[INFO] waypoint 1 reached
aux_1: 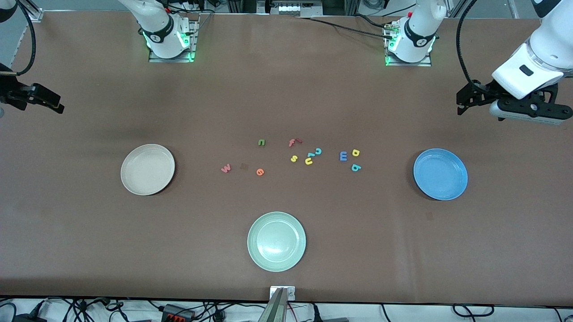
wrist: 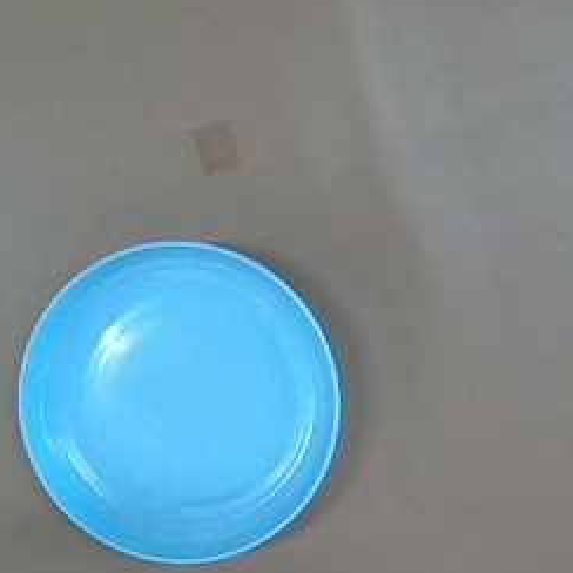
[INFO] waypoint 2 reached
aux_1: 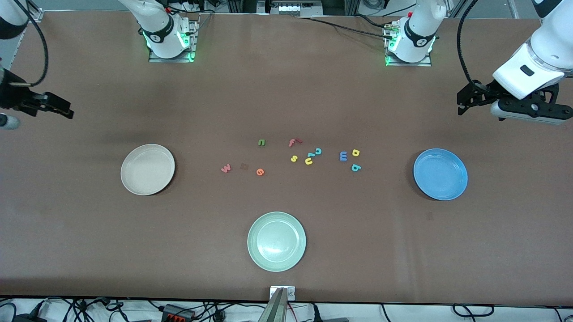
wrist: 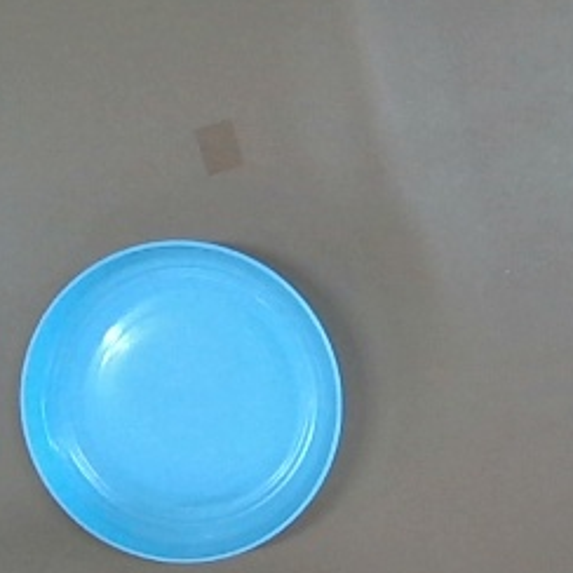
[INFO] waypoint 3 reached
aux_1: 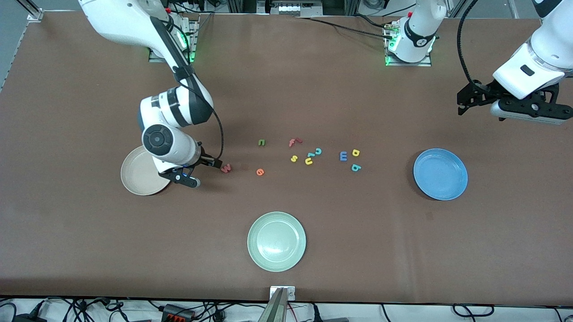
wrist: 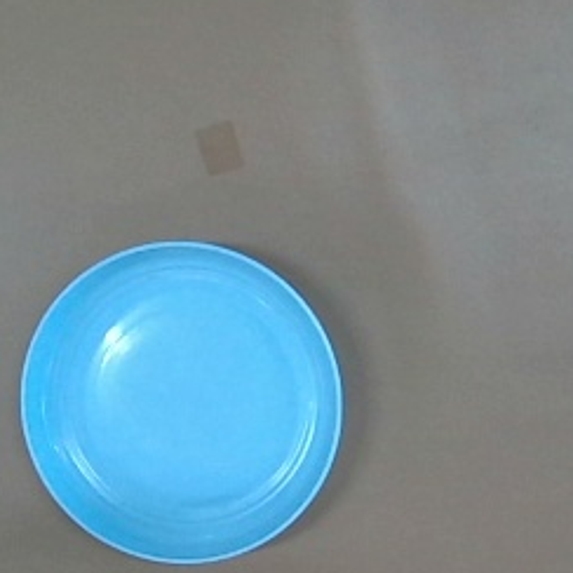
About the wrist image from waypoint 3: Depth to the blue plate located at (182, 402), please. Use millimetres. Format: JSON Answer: {"estimate_mm": 575}
